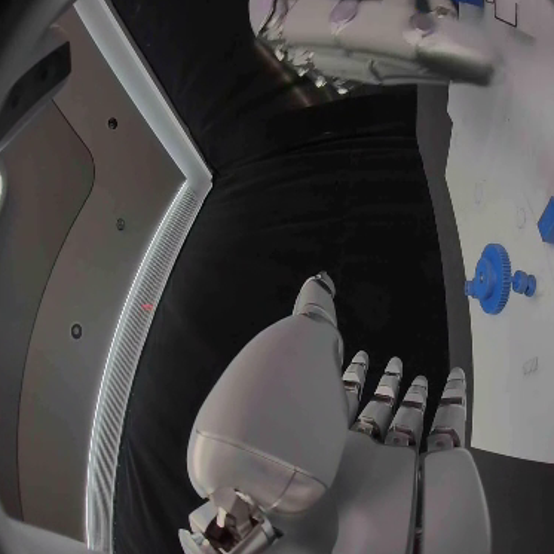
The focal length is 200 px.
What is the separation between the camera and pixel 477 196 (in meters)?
0.148

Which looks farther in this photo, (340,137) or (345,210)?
(340,137)

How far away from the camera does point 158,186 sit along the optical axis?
1319 millimetres

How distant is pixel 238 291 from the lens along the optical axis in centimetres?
91.4

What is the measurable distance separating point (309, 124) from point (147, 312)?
1.479 m

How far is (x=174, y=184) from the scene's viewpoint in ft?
4.719

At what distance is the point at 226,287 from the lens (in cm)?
97.3

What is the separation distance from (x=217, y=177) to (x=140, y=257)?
2.819 feet

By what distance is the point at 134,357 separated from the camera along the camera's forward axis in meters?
1.137

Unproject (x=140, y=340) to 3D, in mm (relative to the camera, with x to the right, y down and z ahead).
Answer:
(-961, 320, 1190)

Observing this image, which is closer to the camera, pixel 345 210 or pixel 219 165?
pixel 345 210

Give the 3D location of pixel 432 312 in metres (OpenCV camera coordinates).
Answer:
(0.465, 0.075, 0.470)

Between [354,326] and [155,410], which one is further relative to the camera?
[155,410]

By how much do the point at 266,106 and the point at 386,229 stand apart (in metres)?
1.006

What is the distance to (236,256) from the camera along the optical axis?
104.1 cm

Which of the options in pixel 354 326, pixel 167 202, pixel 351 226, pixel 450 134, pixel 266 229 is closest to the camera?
pixel 450 134

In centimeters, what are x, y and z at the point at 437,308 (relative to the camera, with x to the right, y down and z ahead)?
(48.5, 6.4, 47.1)

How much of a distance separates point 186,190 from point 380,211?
1.468 meters

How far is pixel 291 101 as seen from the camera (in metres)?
1.072

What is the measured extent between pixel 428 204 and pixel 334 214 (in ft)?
1.325

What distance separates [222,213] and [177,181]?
499 mm

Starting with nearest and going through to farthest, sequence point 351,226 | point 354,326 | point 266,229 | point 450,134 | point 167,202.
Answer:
point 450,134 < point 354,326 < point 351,226 < point 266,229 < point 167,202

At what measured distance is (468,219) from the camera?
0.576 feet
